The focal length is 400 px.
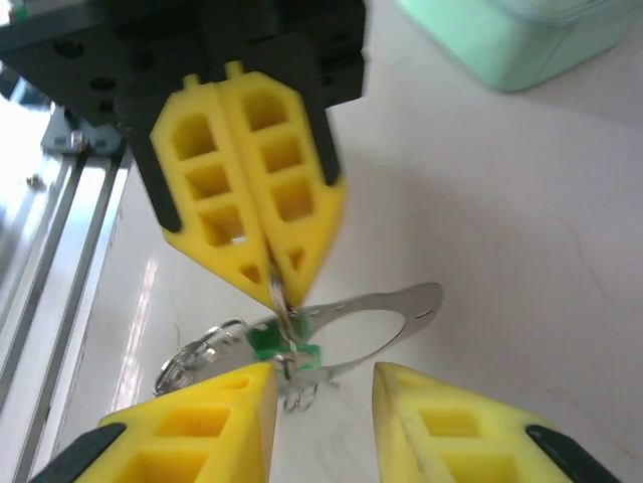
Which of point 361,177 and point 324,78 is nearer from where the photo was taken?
point 324,78

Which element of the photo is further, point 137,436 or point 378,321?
point 378,321

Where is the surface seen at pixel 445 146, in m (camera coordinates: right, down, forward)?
(0.127, -0.095, 0.396)

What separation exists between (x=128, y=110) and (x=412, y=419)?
97 mm

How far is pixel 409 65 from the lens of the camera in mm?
447

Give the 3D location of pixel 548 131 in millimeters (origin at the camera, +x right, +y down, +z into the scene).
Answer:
(245, -118, 420)

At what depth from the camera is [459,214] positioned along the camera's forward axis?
0.360 m

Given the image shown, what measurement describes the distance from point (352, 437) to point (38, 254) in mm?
276

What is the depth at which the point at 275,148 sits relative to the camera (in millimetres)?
104

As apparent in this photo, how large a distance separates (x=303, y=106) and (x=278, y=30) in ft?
0.066

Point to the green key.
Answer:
[269, 347]

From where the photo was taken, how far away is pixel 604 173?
15.74 inches

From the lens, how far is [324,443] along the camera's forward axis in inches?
10.47

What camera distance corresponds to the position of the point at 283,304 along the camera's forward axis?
0.108 meters

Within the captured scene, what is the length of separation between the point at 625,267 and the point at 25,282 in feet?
1.643

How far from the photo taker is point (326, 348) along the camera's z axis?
0.295m

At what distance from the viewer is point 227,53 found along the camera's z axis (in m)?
0.100
